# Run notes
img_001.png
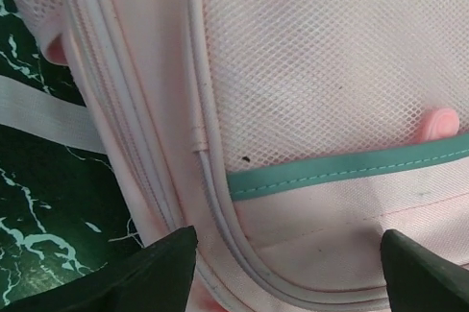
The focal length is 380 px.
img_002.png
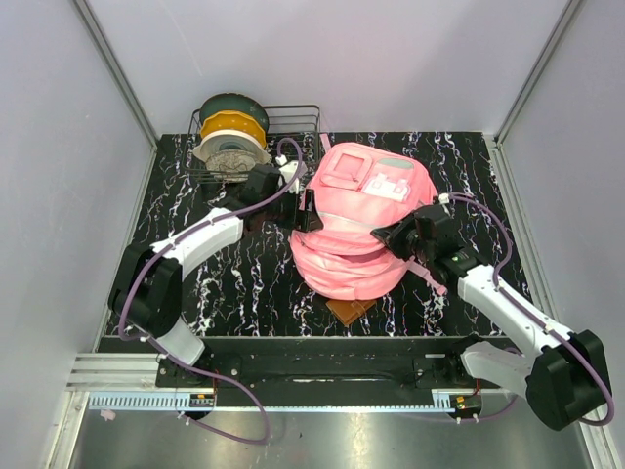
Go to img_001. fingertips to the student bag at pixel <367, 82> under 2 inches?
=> no
